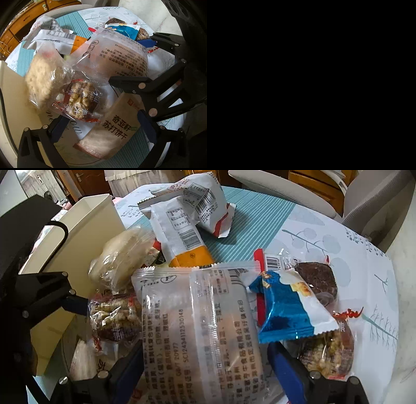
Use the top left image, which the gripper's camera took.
Determine whether the beige cracker packet at [114, 129] is positioned at a distance of less than 7 centimetres from the camera.
1: No
2: Yes
1
Note to self: check how much farther the surface at [150, 65] is from the camera than the surface at [120, 154].
1: 4.4 centimetres
2: 6.9 centimetres
3: 1.9 centimetres
4: 2.9 centimetres
1
What's farther from the viewpoint: the surface at [141, 145] or the surface at [155, 71]?
1: the surface at [141, 145]
2: the surface at [155, 71]
2
What's the distance from my viewpoint to the surface at [139, 143]?
1: 7.4 centimetres
2: 12.6 centimetres
2
I'd like to know which is nearer the camera: the surface at [106, 147] or the surface at [159, 63].
1: the surface at [106, 147]
2: the surface at [159, 63]
1
How long would a straight line from the beige cracker packet at [114, 129] to the surface at [159, 63] be?
1: 4.5 centimetres
2: 19.8 centimetres
3: 9.4 centimetres
2
